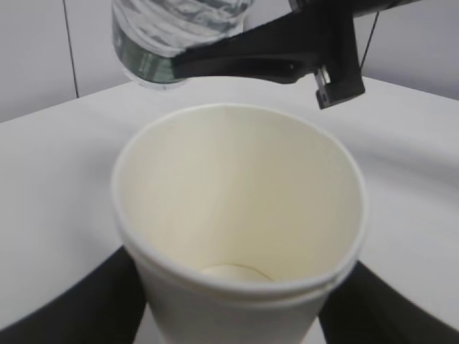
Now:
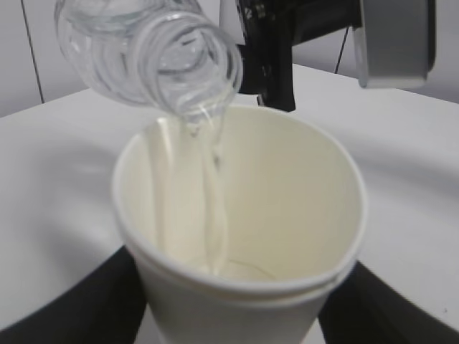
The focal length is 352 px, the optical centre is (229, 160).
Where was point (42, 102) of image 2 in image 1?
[77, 96]
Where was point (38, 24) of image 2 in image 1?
[77, 21]
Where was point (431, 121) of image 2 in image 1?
[457, 120]
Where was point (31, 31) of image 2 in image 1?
[70, 28]
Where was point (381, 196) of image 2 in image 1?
[410, 190]
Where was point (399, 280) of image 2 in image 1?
[430, 270]
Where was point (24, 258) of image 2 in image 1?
[75, 237]
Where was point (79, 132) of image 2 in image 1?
[115, 125]
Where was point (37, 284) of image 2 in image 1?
[89, 261]
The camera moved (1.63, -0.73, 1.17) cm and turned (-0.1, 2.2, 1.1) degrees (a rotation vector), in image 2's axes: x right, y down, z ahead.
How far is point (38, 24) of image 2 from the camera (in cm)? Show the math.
In image 1: (77, 21)
Lens distortion: small
Without the rotation = (77, 21) rotated by (0.1, -2.2, -1.1) degrees = (58, 21)
Shift in x = 58 - 38 = 20 px
Pixels from centre = 58 - 229 = -171 px
Depth = (focal length · move right - pixels from centre · move ahead) / shift = (352 · 1.63 - (-171) · 1.17) / 20 = (573.76 - (-200.07)) / 20 = 773.83 / 20 = 38.7 cm
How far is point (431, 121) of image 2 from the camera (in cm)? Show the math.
In image 1: (457, 120)
Lens distortion: small
Without the rotation = (457, 120) rotated by (0.1, -2.2, -1.1) degrees = (438, 116)
Shift in x = 438 - 431 = 7 px, too small to triangulate
Estimated depth ≈ 47.1 cm
